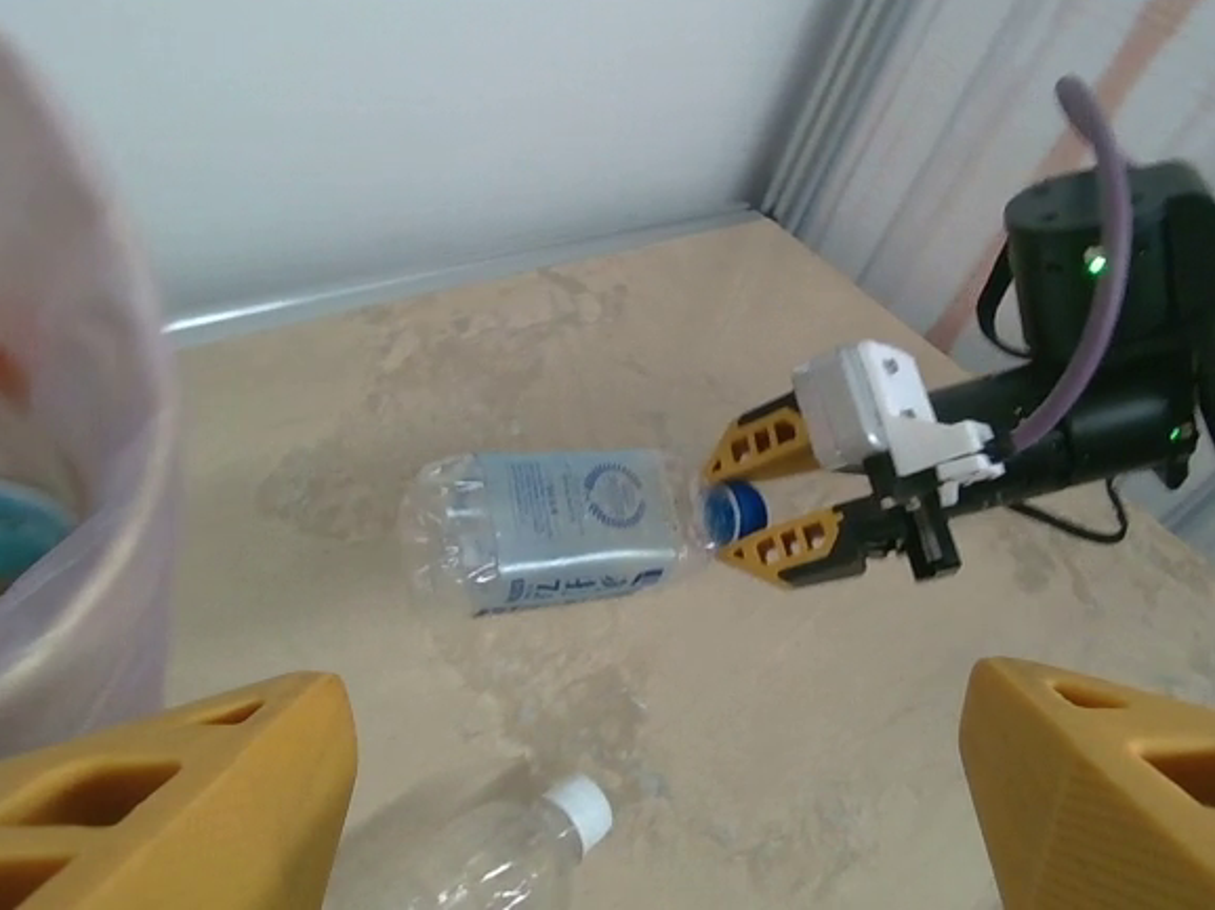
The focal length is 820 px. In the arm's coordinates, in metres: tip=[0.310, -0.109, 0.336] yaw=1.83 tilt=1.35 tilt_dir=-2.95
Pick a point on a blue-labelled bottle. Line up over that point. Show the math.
Blue-labelled bottle: pixel (549, 534)
Going straight down, the gripper lands: below the picture
Error right in the picture ≈ 0.008 m
Error up in the picture ≈ 0.160 m
Picture right, in the arm's axes = (cos(yaw), sin(yaw)) = (cos(1.83), sin(1.83)) = (-0.256, 0.967)
Picture up, in the arm's axes = (-sin(yaw), cos(yaw)) = (-0.967, -0.256)
Move = error right · picture right + error up · picture up = 0.008 · (-0.256, 0.967) + 0.160 · (-0.967, -0.256) = (-0.157, -0.033) m
Goal = tip + move = (0.310, -0.109) + (-0.157, -0.033) = (0.153, -0.142) m
Distance to move = √((-0.157)² + (-0.033)²) = 0.160 m
Lined up before moving (within 0.02 m)? 0.160 ≥ 0.02, so no
